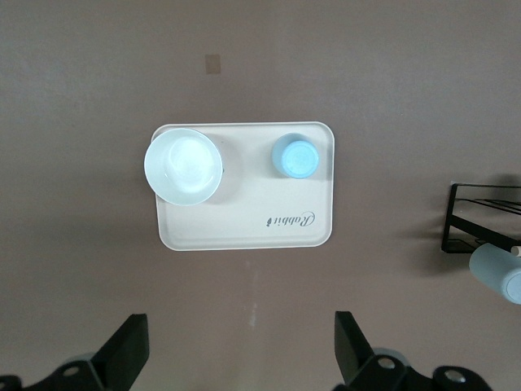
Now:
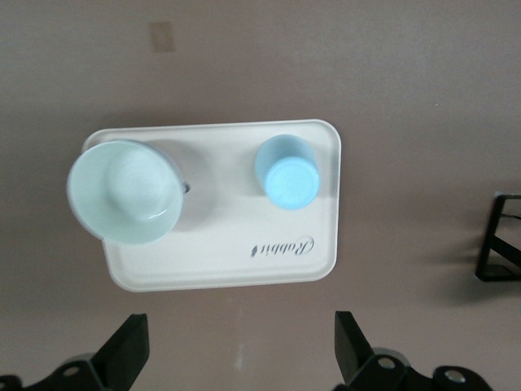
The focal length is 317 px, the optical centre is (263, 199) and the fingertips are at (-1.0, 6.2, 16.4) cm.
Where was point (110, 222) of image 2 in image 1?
[166, 190]
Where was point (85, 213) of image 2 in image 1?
[151, 182]
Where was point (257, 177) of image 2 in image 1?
[273, 163]
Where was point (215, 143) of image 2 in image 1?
[244, 137]
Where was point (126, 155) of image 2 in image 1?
[182, 142]
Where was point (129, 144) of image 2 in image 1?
[189, 131]
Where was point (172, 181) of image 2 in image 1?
[213, 162]
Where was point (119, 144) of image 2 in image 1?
[181, 132]
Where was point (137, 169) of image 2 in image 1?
[189, 153]
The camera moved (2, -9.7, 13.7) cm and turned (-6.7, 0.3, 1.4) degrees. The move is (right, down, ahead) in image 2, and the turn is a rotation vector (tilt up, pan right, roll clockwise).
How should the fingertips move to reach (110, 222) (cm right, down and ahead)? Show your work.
In image 1: (166, 190)
Lens distortion: small
Corrected for the turn = (166, 190) rotated by (6.7, -0.3, -1.4) degrees = (163, 155)
Parallax in y = 155 - 222 = -67 px
Pixels from centre = 155 - 199 = -44 px
Depth = (focal length * move down - pixels from centre * move ahead) / parallax = (317 * (-9.7) - (-44) * 13.7) / (-67) = (-3074.9 - (-602.8)) / (-67) = -2472.1 / (-67) = 36.9 cm
Right of the camera ≈ -17.9 cm
Down from the camera ≈ 2.8 cm
From the fingertips = (right, down, depth) - fingertips = (-17.9, 2.8, 36.9) - (-1.0, 6.2, 16.4) = (-16.9, -3.4, 20.5) cm
Between the fingers? no
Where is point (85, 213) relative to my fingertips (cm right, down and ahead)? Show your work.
In image 1: (151, 182)
Lens distortion: small
Corrected for the turn = (151, 182) rotated by (6.7, -0.3, -1.4) degrees = (147, 147)
Parallax in y = 147 - 213 = -66 px
Pixels from centre = 147 - 199 = -52 px
Depth = (focal length * move down - pixels from centre * move ahead) / parallax = (317 * (-9.7) - (-52) * 13.7) / (-66) = (-3074.9 - (-712.4)) / (-66) = -2362.5 / (-66) = 35.8 cm
Right of the camera = (x - centre x) * depth / focal length = (85 - 263) * 35.8 / 317 = -20.1 cm
Down from the camera = (y - centre y) * depth / focal length = (213 - 199) * 35.8 / 317 = 1.6 cm
From the fingertips = (right, down, depth) - fingertips = (-20.1, 1.6, 35.8) - (-1.0, 6.2, 16.4) = (-19.1, -4.6, 19.4) cm
Between the fingers? no
